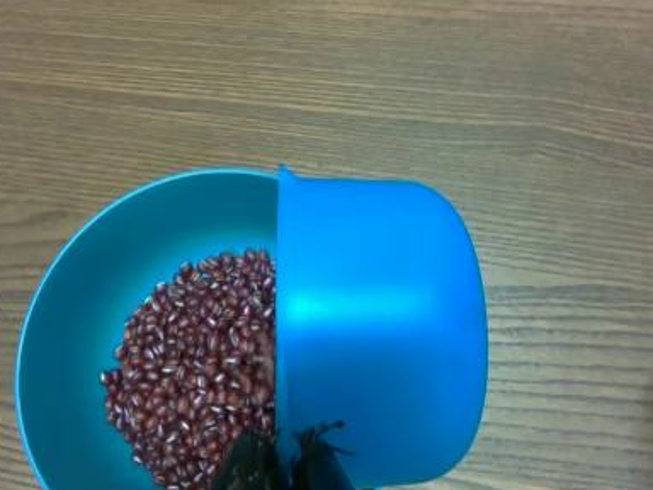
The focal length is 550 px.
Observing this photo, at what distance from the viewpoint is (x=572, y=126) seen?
368 millimetres

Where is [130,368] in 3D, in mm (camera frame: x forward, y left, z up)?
(269, 98, -62)

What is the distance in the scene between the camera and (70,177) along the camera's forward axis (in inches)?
14.04

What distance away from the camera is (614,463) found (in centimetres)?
30.5

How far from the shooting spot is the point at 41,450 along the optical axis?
0.215 metres

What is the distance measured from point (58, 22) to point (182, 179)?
24.0 centimetres

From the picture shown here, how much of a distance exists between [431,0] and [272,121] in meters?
0.145

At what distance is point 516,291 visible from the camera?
13.16 inches

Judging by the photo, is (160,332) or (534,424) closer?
(160,332)

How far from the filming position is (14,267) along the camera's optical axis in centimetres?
33.7

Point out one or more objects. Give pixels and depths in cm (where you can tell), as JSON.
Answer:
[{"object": "beans", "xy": [191, 383], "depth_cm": 26.2}, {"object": "bright-blue scoop", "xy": [378, 341]}]

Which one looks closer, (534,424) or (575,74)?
(534,424)

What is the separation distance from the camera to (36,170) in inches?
14.09

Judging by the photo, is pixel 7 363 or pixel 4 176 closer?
pixel 7 363

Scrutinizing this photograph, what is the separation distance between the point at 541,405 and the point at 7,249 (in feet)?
1.108

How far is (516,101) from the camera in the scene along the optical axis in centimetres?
37.4

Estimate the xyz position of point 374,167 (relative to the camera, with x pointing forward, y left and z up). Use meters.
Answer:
(0.359, -0.030, 0.050)

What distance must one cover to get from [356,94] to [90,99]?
0.599ft
